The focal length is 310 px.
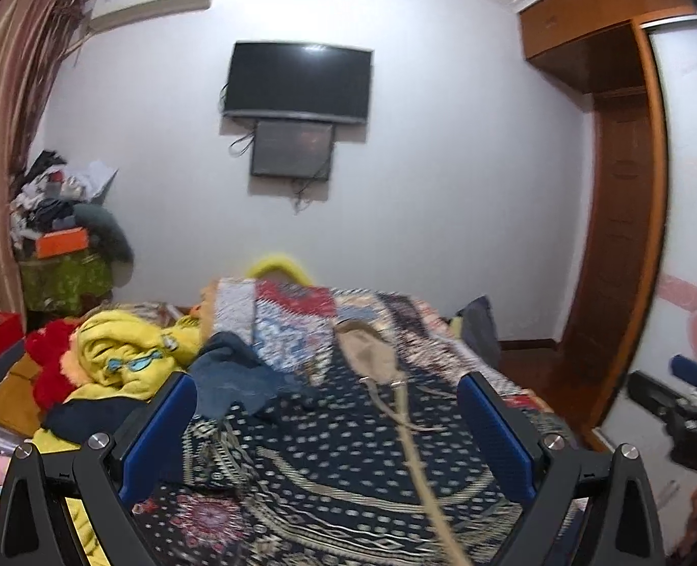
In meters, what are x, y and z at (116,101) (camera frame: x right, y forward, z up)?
(-1.291, 1.182, 1.045)

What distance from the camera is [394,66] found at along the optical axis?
140.0cm

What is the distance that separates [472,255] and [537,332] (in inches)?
36.36

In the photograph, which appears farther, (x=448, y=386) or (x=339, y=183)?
(x=339, y=183)

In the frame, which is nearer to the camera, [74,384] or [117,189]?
[74,384]

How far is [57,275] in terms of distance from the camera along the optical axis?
97.2 centimetres

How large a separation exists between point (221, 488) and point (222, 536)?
6.9 centimetres

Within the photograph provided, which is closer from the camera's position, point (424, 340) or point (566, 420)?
point (424, 340)

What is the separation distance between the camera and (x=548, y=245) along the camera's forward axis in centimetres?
185.6

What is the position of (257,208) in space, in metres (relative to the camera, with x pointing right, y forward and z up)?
(-0.461, 1.515, 0.382)

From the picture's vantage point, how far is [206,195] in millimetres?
1449

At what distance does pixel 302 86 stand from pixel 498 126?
3.851ft

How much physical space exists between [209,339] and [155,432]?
603 mm

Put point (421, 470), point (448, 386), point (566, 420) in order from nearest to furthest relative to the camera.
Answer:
point (421, 470) → point (448, 386) → point (566, 420)

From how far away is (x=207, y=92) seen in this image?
1289 millimetres

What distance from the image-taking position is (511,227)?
5.813 ft

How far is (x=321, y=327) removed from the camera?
0.833 meters

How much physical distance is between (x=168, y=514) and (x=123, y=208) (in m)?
1.662

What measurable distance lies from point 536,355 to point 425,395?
194.5 cm

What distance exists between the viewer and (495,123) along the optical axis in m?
1.571

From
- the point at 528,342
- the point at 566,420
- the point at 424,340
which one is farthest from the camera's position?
the point at 528,342

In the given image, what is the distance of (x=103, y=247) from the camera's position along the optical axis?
4.121ft

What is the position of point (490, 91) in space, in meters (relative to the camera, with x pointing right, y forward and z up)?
(0.888, 1.509, 1.166)
